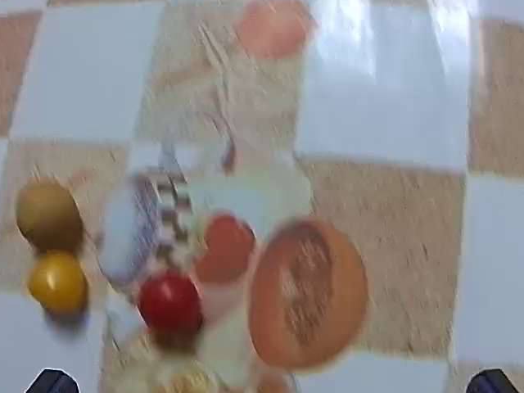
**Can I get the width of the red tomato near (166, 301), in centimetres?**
about 2.1 cm

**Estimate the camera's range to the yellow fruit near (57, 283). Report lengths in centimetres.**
about 17.3 cm

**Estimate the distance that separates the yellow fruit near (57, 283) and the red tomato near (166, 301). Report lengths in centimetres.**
about 4.4 cm

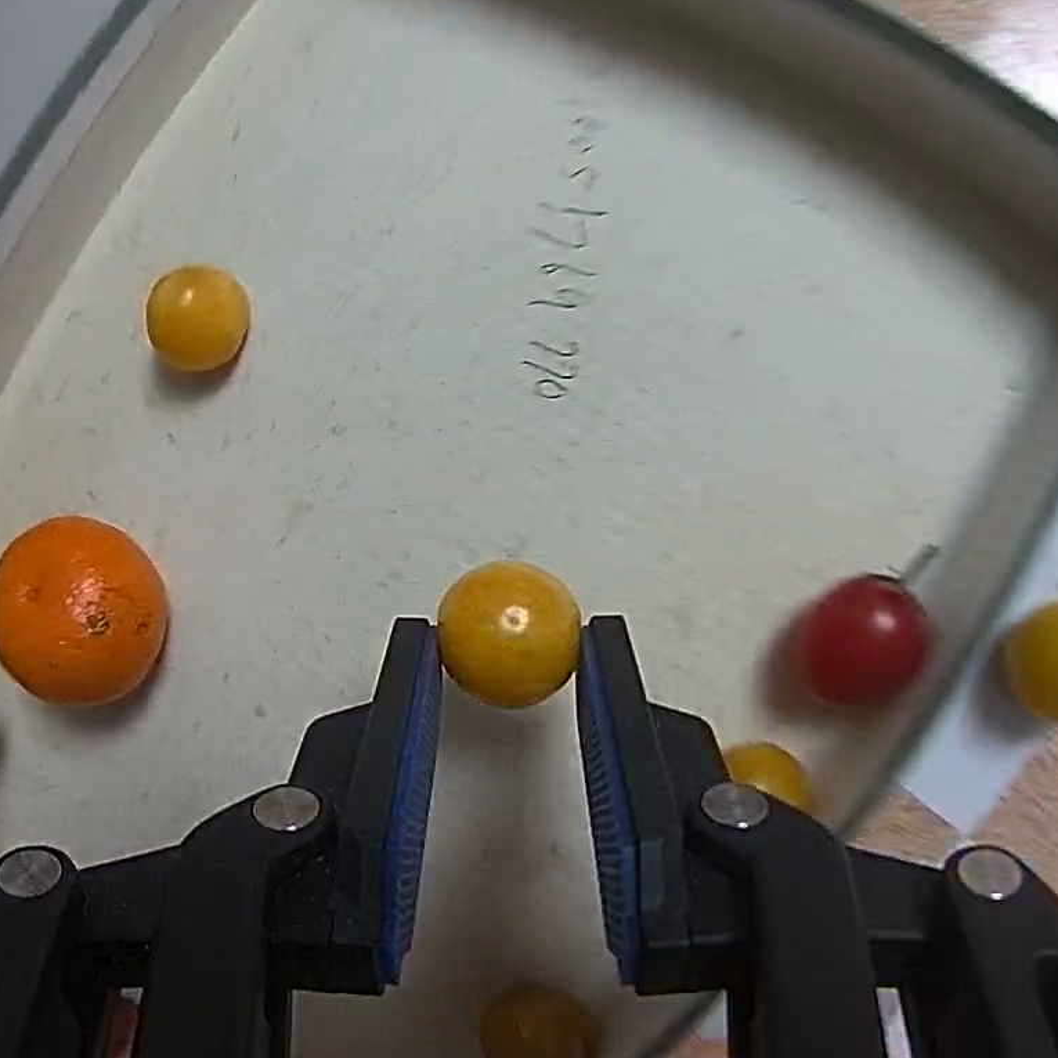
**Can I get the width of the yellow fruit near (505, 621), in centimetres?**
about 2.0 cm

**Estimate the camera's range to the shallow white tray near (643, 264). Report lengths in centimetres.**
about 16.1 cm

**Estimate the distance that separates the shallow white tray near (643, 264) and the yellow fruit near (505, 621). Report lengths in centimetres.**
about 7.9 cm

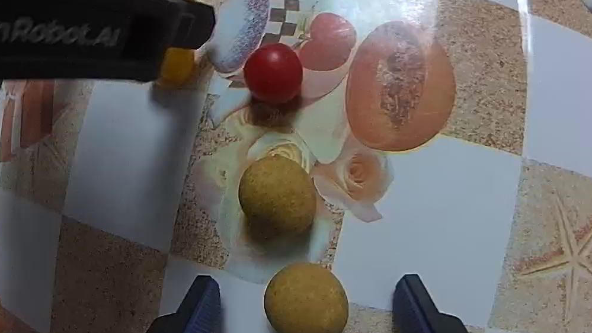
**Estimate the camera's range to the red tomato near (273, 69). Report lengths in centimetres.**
about 12.0 cm

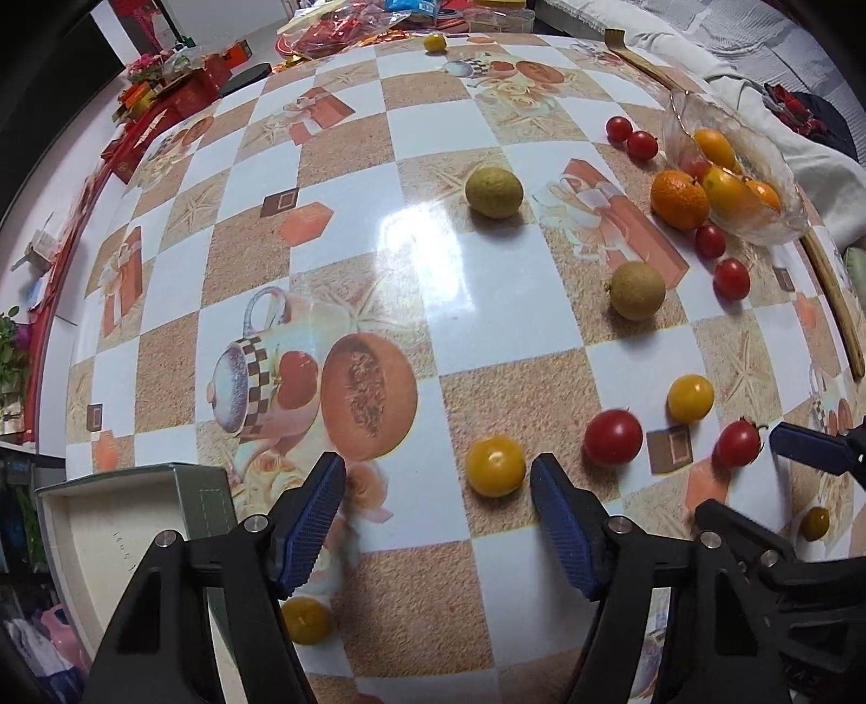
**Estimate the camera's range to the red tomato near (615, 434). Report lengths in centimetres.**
about 10.4 cm

